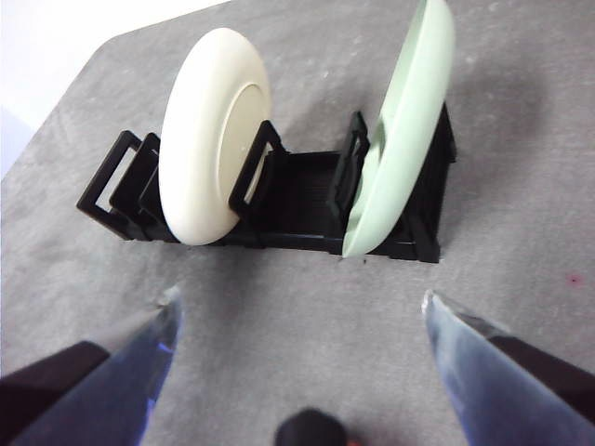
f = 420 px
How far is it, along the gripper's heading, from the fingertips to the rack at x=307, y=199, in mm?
307 mm.

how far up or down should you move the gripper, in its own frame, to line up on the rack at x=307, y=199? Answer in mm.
66 mm down.

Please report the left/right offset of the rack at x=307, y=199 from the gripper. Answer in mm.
3 mm to the right.

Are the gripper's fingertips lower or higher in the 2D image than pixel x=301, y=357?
Higher.

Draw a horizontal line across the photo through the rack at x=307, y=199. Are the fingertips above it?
No.

